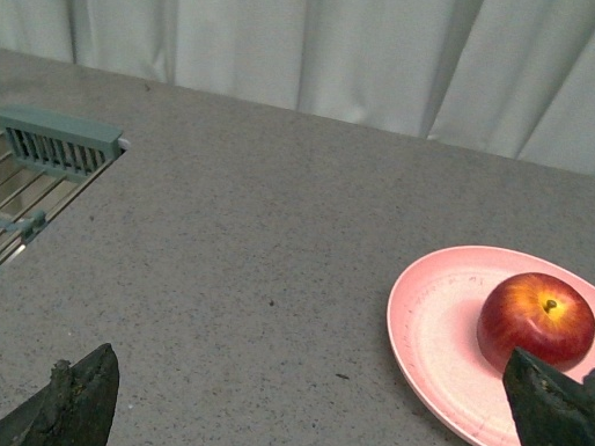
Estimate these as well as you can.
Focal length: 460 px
Question: Scanning the photo from its right edge to its left, does the centre come before or after the apple?
Answer: after

Question: Suppose the apple and a cup placed at the exact middle of the image trade positions. Which way does the cup travel, left or right?
Answer: right

Question: If the left and right halves of the photo were swapped, would the part of the plate at (439, 294) end up in the right half?
Answer: no

